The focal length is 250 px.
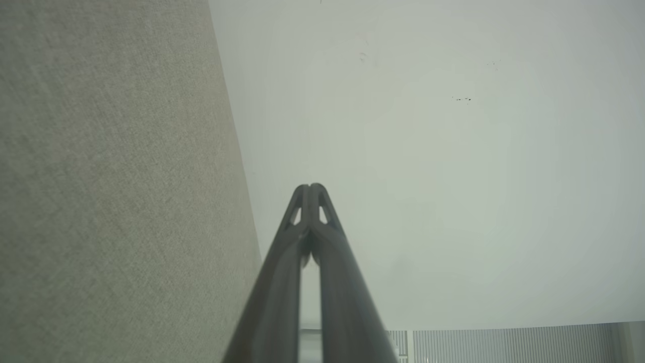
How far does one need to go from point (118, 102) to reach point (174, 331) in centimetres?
20.7

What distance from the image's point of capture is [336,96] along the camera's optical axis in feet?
1.948

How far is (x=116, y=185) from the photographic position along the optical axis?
0.164 metres

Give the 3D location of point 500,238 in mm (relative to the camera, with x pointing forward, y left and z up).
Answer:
(851, -634, -230)

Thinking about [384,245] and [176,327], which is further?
[384,245]

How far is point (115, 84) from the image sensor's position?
0.533 feet

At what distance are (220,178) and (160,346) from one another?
188 millimetres

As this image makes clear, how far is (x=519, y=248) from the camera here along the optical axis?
0.876 meters

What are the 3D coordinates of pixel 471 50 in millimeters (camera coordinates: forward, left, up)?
(536, -336, 273)

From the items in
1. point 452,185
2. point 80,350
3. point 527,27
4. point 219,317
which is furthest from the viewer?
point 452,185

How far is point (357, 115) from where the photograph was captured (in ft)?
2.036

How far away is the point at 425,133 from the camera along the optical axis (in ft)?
2.122

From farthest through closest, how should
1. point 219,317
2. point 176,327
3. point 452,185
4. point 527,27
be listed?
1. point 452,185
2. point 527,27
3. point 219,317
4. point 176,327

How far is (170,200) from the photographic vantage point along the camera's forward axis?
0.727 ft

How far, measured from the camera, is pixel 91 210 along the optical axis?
0.147 metres

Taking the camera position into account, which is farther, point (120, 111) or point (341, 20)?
point (341, 20)

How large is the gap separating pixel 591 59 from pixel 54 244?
0.927 m

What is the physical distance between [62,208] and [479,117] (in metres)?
0.754

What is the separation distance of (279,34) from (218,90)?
0.271 meters

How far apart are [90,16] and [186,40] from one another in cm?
11.6

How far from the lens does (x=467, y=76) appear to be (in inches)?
22.30

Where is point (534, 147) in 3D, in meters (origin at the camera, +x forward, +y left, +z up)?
(0.660, -0.592, 0.071)

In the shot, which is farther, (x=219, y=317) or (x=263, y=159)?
(x=263, y=159)
